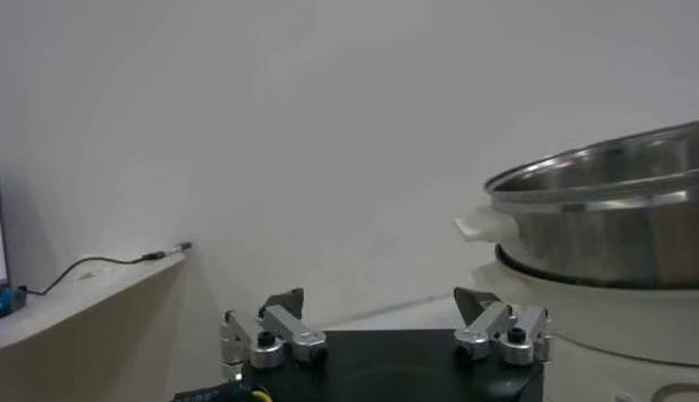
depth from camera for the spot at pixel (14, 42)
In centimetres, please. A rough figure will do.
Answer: 70
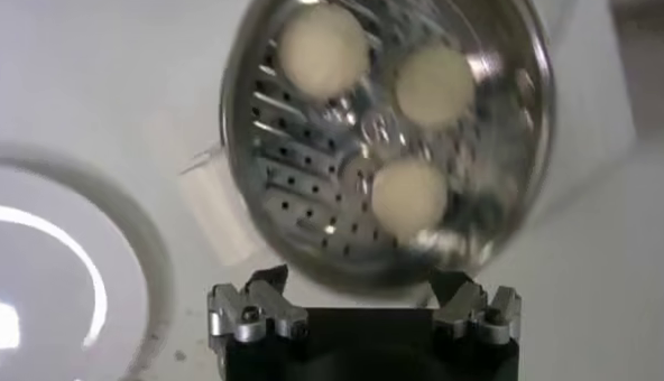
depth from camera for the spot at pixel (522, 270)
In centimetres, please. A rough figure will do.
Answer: 56
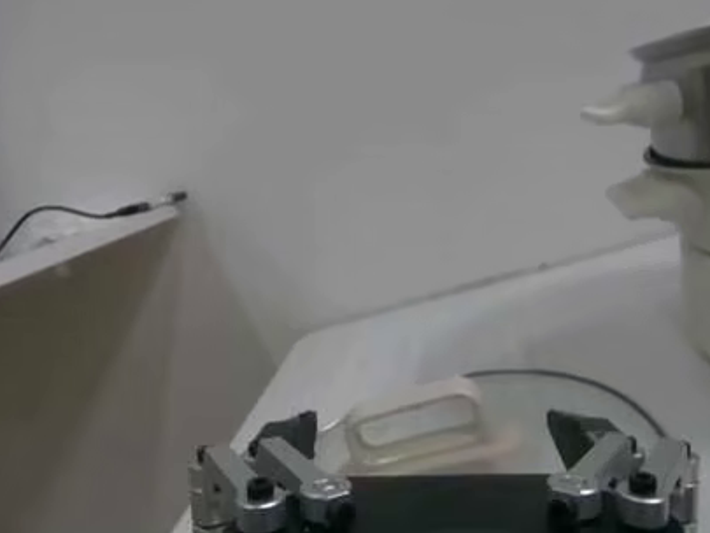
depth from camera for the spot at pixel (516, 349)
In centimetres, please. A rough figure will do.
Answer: 50
